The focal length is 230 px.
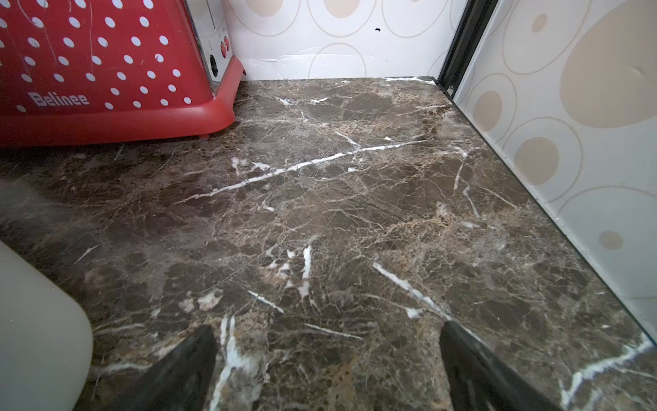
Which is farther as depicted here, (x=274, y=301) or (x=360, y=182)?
(x=360, y=182)

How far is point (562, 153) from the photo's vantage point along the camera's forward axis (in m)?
0.270

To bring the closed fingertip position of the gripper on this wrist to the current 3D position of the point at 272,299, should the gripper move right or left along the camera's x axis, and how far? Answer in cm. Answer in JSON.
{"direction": "left", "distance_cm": 4.0}

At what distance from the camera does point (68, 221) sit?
19.6 centimetres

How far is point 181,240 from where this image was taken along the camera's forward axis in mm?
190

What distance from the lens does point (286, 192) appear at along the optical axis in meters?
0.226

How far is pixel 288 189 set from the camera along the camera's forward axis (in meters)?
0.227

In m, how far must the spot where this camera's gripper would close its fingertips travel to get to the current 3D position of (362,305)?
0.076

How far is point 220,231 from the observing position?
0.646 ft

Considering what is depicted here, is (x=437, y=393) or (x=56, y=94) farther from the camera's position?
(x=56, y=94)

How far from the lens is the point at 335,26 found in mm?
358

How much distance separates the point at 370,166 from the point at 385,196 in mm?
41

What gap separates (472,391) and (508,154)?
0.365 metres

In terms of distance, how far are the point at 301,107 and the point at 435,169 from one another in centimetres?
18.9

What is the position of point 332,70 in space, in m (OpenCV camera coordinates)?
(0.009, -0.217, 0.400)

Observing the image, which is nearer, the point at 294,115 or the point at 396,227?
the point at 396,227

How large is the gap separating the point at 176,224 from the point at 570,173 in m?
0.417

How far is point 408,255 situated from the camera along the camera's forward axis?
7.50 inches

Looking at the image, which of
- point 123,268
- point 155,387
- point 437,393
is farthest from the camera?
point 123,268

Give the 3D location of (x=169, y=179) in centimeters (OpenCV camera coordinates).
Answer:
(-15.7, -2.3, 22.9)

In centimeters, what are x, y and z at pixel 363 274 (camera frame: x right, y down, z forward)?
(2.8, 5.1, 17.9)

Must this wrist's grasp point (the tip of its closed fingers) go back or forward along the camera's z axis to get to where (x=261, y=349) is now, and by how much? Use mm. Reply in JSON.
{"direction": "forward", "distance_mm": 52}

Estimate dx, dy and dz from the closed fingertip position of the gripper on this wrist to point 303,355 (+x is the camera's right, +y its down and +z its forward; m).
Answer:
(-0.016, 0.039, 0.051)

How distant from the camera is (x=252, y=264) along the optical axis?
0.180 metres

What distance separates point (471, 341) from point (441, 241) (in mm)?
72

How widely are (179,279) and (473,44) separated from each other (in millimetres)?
497

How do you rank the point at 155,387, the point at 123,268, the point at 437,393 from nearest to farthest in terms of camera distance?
1. the point at 155,387
2. the point at 437,393
3. the point at 123,268
